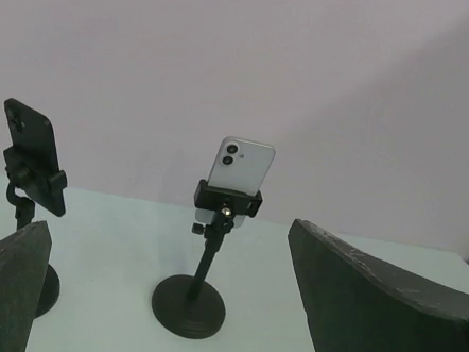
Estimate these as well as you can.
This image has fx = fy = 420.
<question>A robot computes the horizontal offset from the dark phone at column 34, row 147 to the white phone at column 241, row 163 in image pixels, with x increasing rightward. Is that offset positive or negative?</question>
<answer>positive</answer>
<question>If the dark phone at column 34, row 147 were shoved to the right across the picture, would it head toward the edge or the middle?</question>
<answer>the middle</answer>
